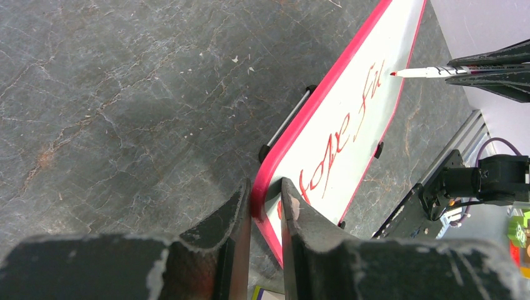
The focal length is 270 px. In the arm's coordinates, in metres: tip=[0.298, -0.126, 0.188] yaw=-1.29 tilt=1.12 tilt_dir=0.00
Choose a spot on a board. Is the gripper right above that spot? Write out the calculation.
Board: pixel (322, 151)
Where the gripper would land: (187, 191)
Offset right in the image: about 0.052 m
Offset up in the image: about 0.024 m
Image right, in the arm's axes = (cos(yaw), sin(yaw)) = (cos(-1.29), sin(-1.29)) = (0.277, -0.961)
Image up, in the arm's axes = (-sin(yaw), cos(yaw)) = (0.961, 0.277)
Move = offset right * image right + offset up * image up = 0.052 * (0.277, -0.961) + 0.024 * (0.961, 0.277) = (0.037, -0.043) m
Goal = tip + move = (0.298, -0.126) + (0.037, -0.043) = (0.335, -0.169) m
Length of the move = sqrt(0.037^2 + (-0.043)^2) = 0.057 m
Lined up (within 0.02 m)? 0.057 >= 0.02, so no
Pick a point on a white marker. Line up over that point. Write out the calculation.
White marker: pixel (431, 72)
Where the gripper would land: (187, 191)
Offset right in the image: about 0.181 m
Offset up in the image: about 0.107 m
Image right, in the arm's axes = (cos(yaw), sin(yaw)) = (cos(-1.29), sin(-1.29)) = (0.277, -0.961)
Image up, in the arm's axes = (-sin(yaw), cos(yaw)) = (0.961, 0.277)
Move = offset right * image right + offset up * image up = 0.181 * (0.277, -0.961) + 0.107 * (0.961, 0.277) = (0.153, -0.144) m
Goal = tip + move = (0.298, -0.126) + (0.153, -0.144) = (0.451, -0.270) m
Length of the move = sqrt(0.153^2 + (-0.144)^2) = 0.210 m
Lined up before moving (within 0.02 m)? 0.210 >= 0.02, so no
